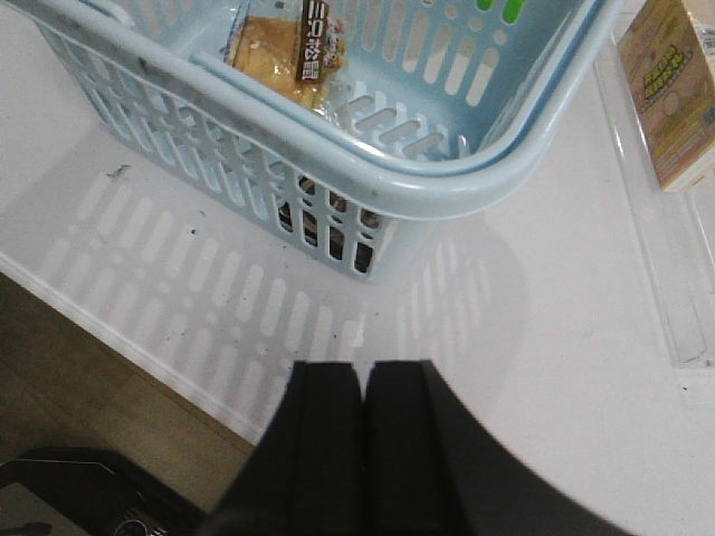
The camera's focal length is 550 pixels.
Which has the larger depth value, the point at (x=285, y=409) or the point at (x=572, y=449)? The point at (x=572, y=449).
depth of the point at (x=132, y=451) 105.3 cm.
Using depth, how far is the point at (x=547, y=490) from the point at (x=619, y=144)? 45.3 cm.
